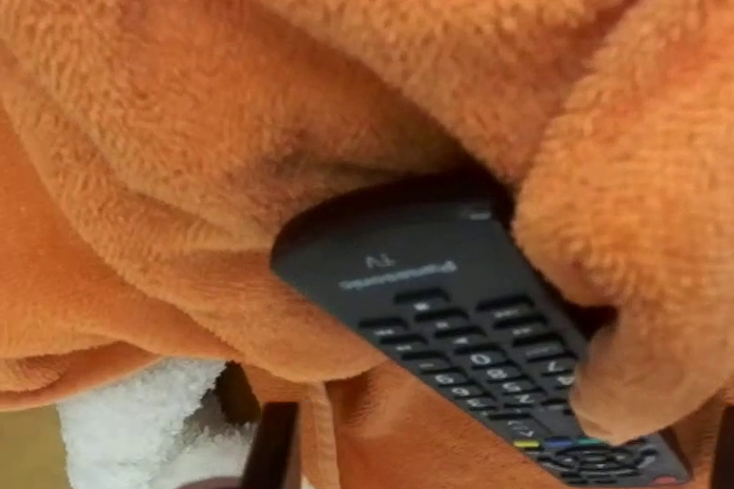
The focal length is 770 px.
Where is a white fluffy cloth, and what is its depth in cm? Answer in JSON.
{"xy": [138, 437], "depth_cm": 28.9}
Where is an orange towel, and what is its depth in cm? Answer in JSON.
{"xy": [100, 164], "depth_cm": 15.8}
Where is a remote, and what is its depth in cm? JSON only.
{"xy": [454, 326], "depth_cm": 16.9}
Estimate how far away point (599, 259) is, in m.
0.12
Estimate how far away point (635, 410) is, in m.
0.16
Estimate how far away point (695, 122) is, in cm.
10.8
